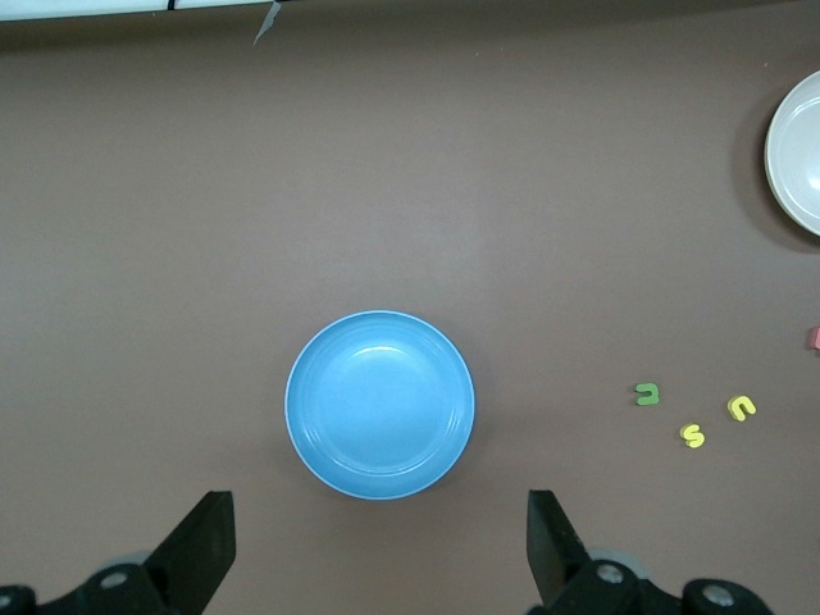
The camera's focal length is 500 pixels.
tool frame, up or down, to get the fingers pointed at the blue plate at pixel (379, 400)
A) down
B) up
A
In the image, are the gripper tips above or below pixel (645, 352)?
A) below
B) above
A
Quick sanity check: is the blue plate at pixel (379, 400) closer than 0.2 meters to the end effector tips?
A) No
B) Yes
A
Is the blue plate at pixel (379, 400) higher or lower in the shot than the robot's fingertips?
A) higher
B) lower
A
